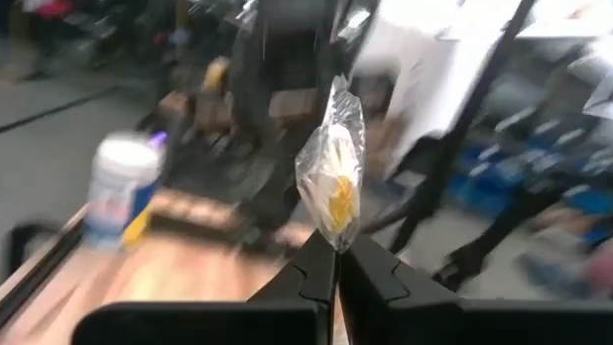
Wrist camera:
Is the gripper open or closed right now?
Closed, or nearly so
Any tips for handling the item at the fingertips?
Grip it lightly and move slowly, since it looks thin and could slip or crumple.
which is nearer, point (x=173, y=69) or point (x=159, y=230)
Point (x=159, y=230) sits closer.
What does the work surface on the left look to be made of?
It looks like light-coloured wood, though it's blurry.
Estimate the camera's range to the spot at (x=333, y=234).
I'd estimate 90 millimetres.
